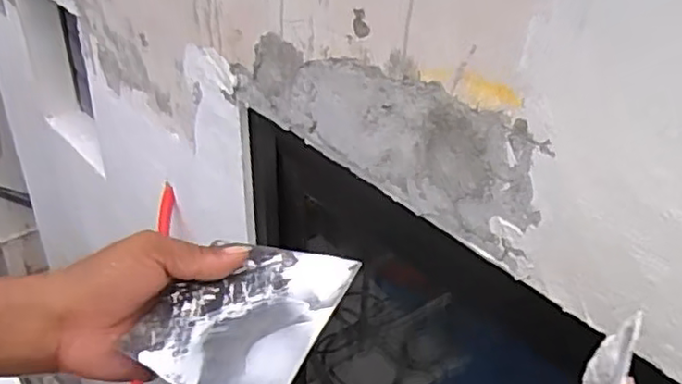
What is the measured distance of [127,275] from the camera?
1.217 ft

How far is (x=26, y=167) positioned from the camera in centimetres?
231.3

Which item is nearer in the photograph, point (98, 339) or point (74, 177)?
point (98, 339)

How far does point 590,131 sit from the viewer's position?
445 mm

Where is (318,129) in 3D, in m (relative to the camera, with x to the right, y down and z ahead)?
(-0.023, -0.065, 0.696)

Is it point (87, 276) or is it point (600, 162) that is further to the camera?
point (600, 162)

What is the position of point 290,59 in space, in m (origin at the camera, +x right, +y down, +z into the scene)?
(-0.053, -0.138, 0.699)

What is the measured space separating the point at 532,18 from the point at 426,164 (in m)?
0.171

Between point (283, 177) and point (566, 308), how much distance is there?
48.8 cm

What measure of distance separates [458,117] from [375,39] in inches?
4.45

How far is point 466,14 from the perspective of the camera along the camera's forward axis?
493 millimetres

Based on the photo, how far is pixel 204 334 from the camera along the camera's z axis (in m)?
0.369

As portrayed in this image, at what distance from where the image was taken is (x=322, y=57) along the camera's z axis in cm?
65.2

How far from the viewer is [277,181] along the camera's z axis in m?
0.921

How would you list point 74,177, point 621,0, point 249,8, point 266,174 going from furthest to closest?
point 74,177
point 266,174
point 249,8
point 621,0

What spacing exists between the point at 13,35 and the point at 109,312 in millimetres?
1543

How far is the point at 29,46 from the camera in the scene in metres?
1.652

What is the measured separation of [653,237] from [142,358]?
32.2cm

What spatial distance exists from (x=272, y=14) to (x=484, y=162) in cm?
31.4

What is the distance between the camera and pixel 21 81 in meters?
1.787

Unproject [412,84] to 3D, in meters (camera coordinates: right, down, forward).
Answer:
(0.059, -0.089, 0.561)

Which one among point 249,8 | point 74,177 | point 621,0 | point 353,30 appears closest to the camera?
point 621,0
